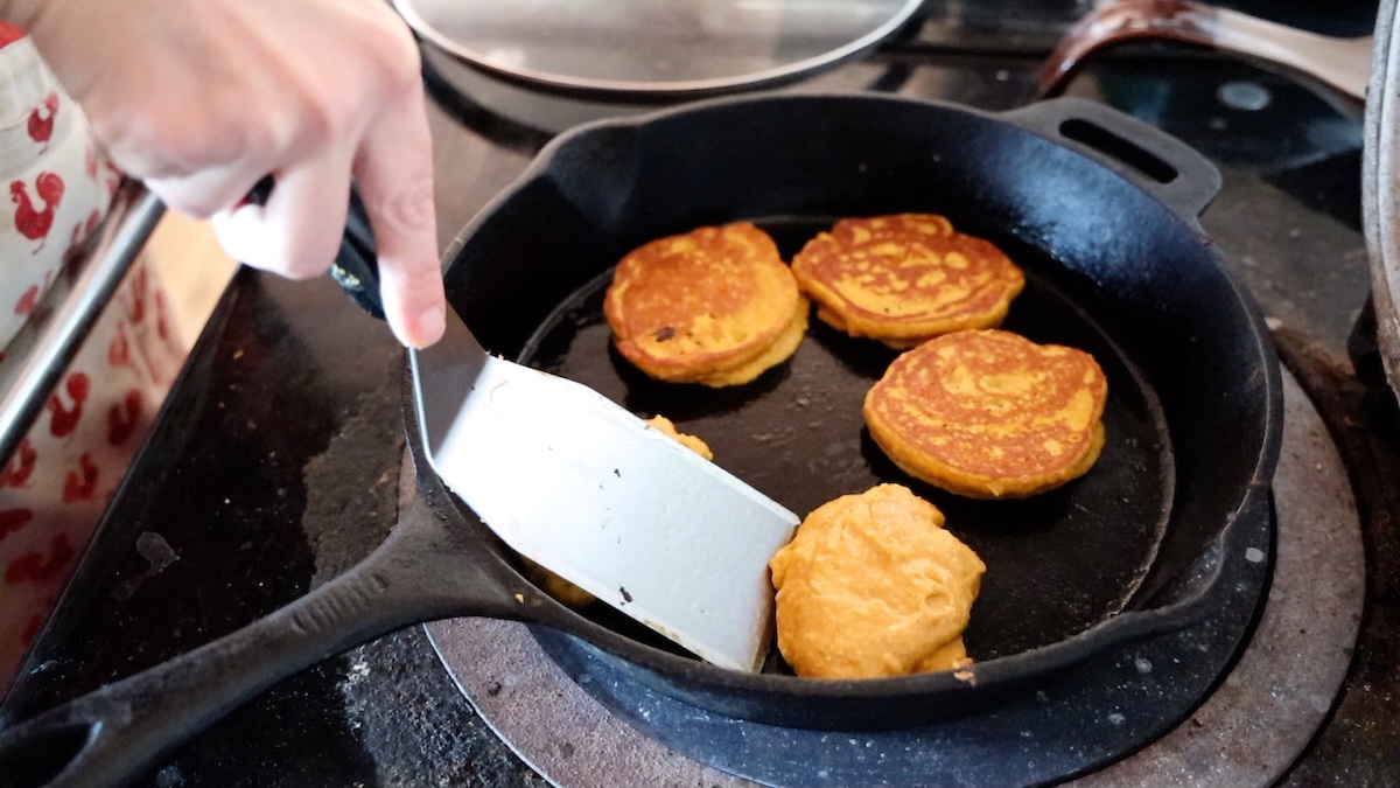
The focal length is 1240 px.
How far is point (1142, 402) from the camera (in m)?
0.44
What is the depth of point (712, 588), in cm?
35.7
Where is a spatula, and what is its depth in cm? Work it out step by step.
Pixel: (594, 487)
Opposite edges: (334, 272), (765, 626)
Apparent size = √((765 − 334)² + (626 − 272)²) = 558 px
True size ≈ 15.9 cm
Distance from the camera = focal length × true size / apparent size = 1240 × 15.9 / 558 = 35.3 cm
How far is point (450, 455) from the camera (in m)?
0.34
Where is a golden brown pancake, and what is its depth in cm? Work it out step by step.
Pixel: (989, 413)
Opposite edges: (863, 411), (1101, 413)
Apparent size = √((1101 − 863)² + (413 − 411)²) = 238 px
True size ≈ 8.1 cm
Distance from the camera = focal length × true size / apparent size = 1240 × 8.1 / 238 = 42.2 cm
